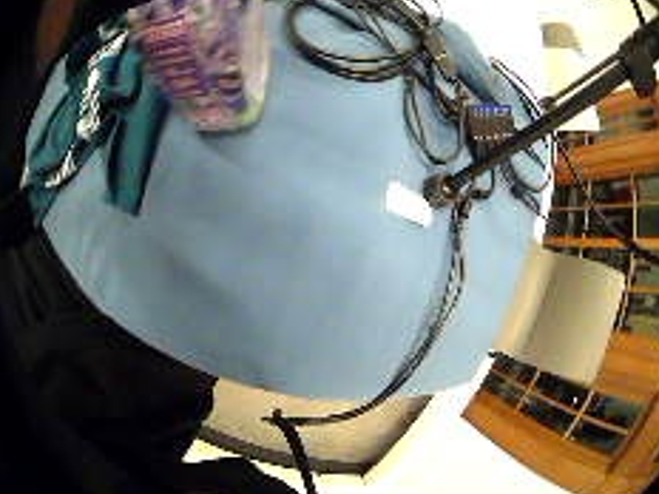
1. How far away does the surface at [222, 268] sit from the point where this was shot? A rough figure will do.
roughly 7 in
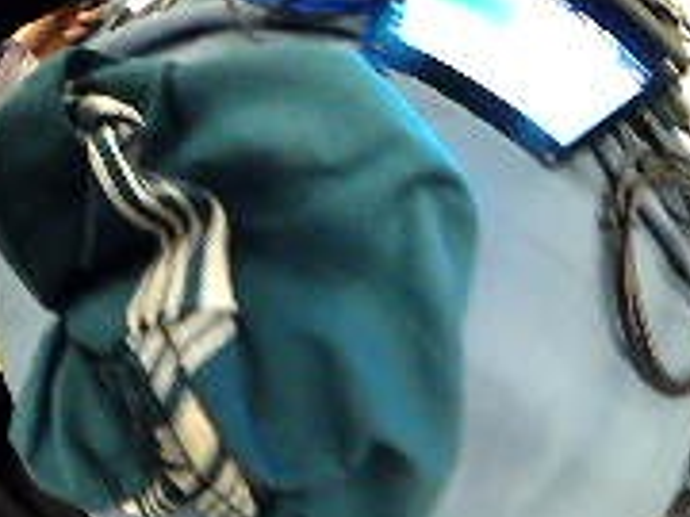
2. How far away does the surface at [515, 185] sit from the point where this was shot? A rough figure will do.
roughly 5 in
